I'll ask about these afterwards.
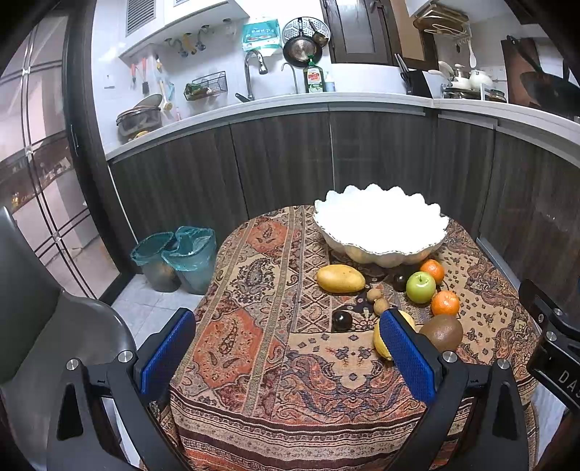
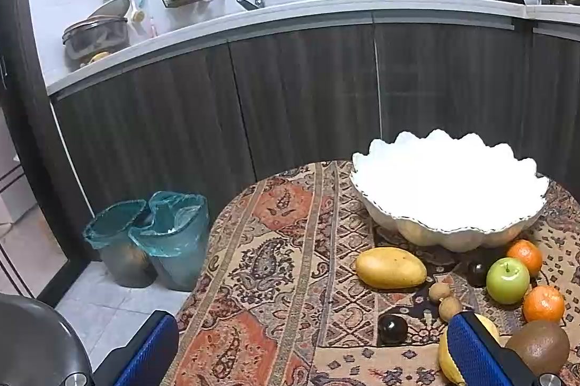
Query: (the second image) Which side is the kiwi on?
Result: Right
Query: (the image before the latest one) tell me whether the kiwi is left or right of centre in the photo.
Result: Right
